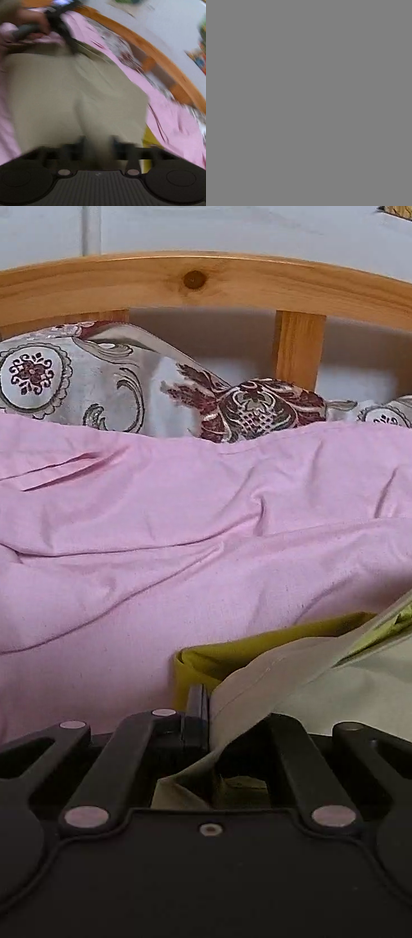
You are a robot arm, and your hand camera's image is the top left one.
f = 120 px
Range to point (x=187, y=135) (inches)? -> 10.0 in.
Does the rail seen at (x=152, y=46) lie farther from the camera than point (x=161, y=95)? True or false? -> True.
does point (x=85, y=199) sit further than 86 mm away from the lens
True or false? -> False.
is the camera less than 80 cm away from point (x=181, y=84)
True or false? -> True.
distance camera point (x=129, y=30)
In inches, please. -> 20.3 in.
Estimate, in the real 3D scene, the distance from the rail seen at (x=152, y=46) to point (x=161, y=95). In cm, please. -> 25.7 cm.
